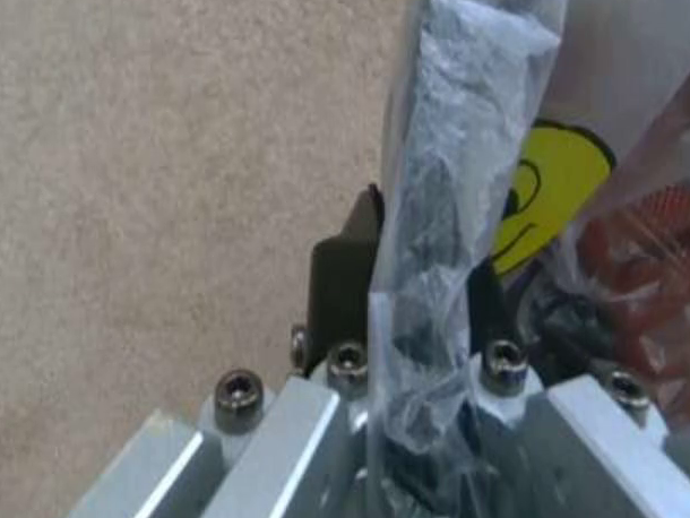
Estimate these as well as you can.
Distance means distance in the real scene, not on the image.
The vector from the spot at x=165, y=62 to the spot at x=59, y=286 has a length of 5.5 inches.
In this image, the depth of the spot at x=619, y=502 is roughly 2.7 inches.
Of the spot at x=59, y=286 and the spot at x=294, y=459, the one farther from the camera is the spot at x=59, y=286.
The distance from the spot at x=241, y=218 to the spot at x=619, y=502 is 12.6 inches.
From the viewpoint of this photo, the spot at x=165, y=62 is 15.5 inches away.
